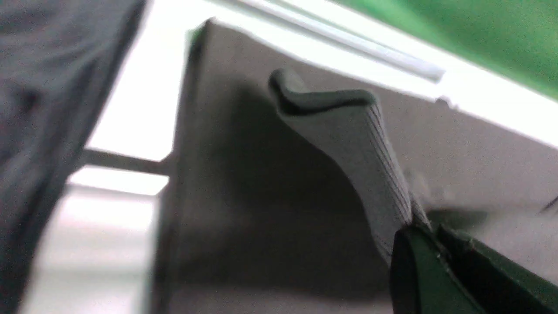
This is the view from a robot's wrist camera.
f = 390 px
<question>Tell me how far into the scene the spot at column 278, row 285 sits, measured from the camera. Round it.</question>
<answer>The depth is 7 inches.</answer>
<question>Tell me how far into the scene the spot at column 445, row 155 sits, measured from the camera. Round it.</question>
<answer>The depth is 10 inches.</answer>
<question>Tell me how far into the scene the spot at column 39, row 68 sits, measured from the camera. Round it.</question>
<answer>The depth is 5 inches.</answer>
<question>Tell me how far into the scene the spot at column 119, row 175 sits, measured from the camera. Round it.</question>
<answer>The depth is 6 inches.</answer>
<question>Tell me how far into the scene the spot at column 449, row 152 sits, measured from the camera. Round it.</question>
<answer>The depth is 10 inches.</answer>
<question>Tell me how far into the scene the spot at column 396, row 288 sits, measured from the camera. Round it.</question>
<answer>The depth is 4 inches.</answer>
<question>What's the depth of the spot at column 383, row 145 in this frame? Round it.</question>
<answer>5 inches.</answer>
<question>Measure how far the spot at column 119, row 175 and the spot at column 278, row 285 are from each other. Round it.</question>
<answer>About 3 inches, straight-line.</answer>
